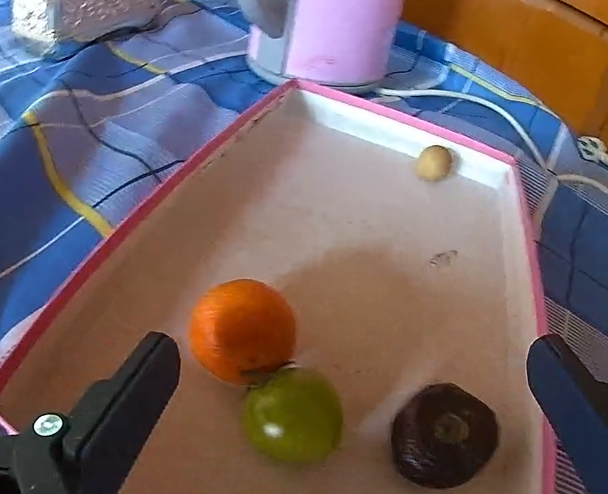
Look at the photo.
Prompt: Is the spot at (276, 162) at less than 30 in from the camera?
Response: Yes.

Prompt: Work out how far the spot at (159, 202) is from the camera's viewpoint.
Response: 189 mm.

